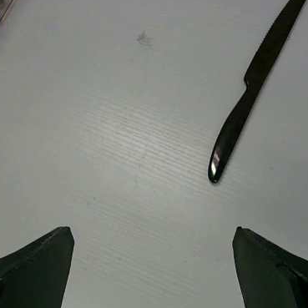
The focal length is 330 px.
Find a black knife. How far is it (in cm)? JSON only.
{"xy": [245, 107], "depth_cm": 29.3}
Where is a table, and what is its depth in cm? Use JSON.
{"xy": [138, 157], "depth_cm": 30.8}
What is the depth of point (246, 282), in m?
0.128
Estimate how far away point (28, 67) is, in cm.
35.8
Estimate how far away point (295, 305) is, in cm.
8.2
